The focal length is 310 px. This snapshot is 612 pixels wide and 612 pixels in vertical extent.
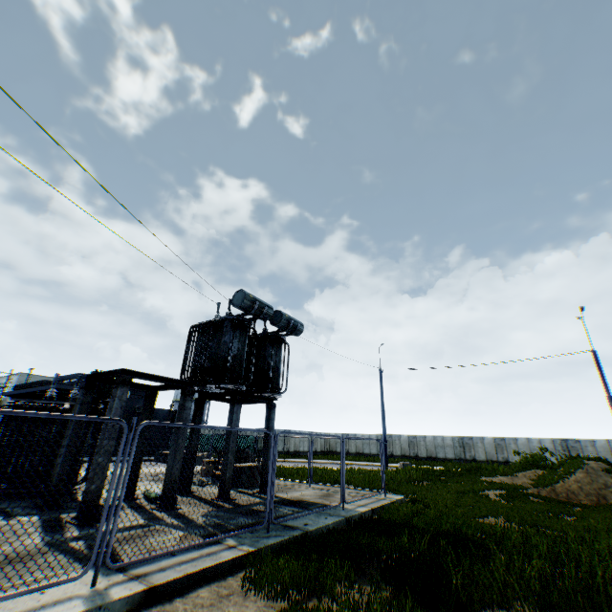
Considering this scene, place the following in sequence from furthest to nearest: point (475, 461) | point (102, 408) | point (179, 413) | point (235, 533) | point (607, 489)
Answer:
point (475, 461) → point (102, 408) → point (607, 489) → point (179, 413) → point (235, 533)

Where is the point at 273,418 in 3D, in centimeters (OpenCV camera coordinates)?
(-140, 491, 1337)

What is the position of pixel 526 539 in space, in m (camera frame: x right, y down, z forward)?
(4.95, 5.25, 6.88)

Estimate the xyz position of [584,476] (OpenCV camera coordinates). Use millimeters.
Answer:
(12568, 7696, 13797)

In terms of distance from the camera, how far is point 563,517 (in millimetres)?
9688

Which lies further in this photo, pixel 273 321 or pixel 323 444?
pixel 323 444

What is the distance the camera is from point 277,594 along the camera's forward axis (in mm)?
4469

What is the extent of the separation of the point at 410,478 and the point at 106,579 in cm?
1511

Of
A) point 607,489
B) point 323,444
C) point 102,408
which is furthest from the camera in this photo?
point 323,444

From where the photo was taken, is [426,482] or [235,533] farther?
[426,482]

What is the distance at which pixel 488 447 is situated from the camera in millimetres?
39562

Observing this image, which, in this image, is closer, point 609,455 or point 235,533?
point 235,533

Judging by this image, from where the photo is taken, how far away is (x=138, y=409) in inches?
1324

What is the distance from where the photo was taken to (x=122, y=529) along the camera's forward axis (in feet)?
22.5

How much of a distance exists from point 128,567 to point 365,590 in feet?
12.5

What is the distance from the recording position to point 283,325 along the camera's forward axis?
14195 millimetres

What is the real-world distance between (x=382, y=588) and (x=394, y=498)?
27.0ft

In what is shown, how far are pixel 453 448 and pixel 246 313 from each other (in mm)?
41323

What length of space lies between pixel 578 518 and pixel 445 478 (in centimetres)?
801

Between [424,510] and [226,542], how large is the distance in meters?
7.21

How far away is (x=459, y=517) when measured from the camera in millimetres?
9016

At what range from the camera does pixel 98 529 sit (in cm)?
445

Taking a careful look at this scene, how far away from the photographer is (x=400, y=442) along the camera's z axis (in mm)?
45656
